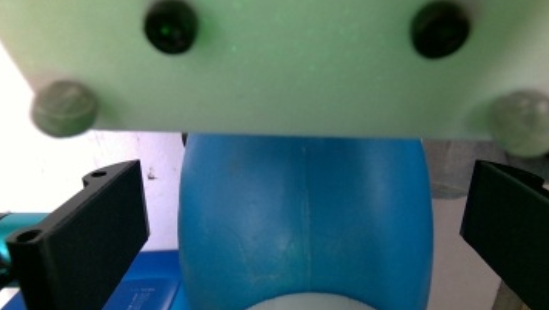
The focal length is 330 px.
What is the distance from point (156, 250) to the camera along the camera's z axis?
13.54 inches

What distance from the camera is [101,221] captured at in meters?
0.08

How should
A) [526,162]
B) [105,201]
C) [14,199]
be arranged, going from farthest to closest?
1. [526,162]
2. [14,199]
3. [105,201]

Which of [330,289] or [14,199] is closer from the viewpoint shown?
[330,289]

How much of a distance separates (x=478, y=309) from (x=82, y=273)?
1168 millimetres

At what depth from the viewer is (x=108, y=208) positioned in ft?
0.26

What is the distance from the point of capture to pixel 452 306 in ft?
3.13

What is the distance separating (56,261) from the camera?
0.06 metres

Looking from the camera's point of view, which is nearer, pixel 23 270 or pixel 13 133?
pixel 23 270

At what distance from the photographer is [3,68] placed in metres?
0.28

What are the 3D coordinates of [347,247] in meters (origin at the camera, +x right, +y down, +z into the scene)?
(0.015, 0.019, 0.068)

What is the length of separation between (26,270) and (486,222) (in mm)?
107

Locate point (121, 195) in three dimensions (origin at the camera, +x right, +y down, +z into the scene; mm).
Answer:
(-40, 10, 86)

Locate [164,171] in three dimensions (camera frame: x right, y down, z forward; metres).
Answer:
(-0.104, 0.016, 0.313)

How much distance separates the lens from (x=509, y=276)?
3.22 inches

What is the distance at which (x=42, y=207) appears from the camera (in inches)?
12.80

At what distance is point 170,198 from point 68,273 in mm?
265

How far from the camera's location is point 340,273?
0.222 ft

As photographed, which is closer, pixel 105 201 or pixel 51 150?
pixel 105 201

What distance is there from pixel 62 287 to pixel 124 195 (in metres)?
0.03

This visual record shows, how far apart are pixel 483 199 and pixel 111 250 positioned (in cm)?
9.8

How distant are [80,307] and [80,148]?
0.28m

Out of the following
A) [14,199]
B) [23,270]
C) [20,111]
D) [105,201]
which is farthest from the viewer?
[14,199]
